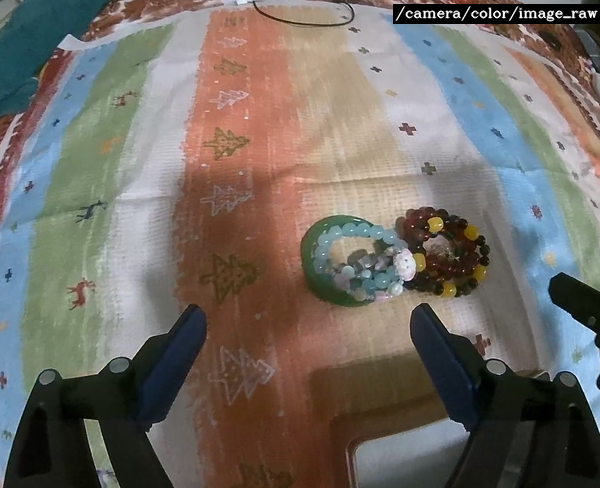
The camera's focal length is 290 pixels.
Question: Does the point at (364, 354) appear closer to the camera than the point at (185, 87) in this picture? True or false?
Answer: True.

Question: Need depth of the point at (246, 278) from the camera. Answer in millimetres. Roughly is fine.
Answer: 202

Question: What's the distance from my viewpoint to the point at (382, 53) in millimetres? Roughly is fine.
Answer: 337

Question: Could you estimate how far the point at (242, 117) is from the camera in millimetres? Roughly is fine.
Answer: 268

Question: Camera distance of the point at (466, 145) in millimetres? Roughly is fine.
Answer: 272

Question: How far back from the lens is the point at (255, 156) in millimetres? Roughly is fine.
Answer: 249

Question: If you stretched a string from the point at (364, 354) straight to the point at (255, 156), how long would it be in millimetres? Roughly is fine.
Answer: 188

